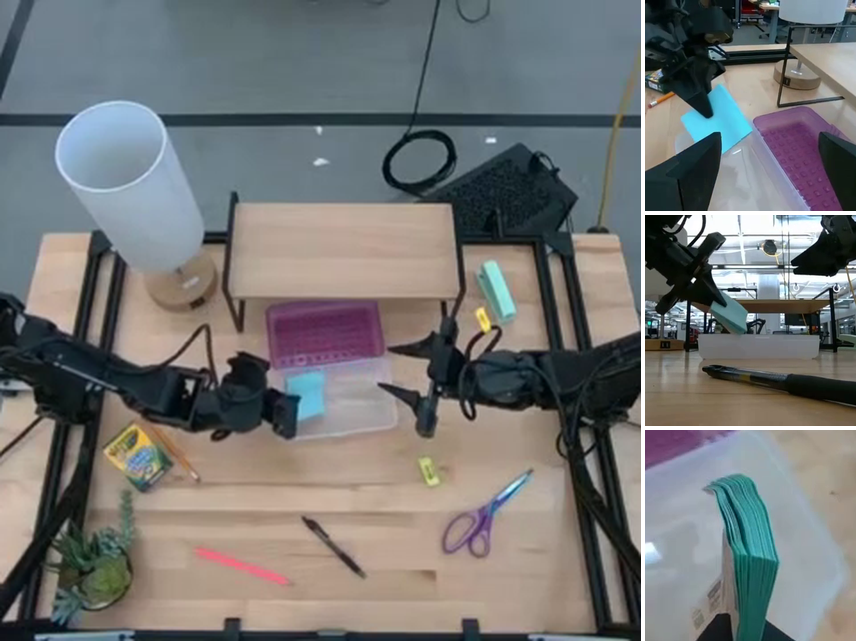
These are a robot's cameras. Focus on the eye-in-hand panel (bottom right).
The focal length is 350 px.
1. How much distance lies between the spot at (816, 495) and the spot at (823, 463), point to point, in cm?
I get 5.2cm.
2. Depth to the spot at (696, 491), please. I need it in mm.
I'd say 247mm.
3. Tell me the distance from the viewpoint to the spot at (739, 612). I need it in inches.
That's 3.1in.
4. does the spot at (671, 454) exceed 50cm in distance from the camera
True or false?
false
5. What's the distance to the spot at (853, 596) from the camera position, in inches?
I'd say 13.1in.
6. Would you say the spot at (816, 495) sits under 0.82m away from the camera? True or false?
true
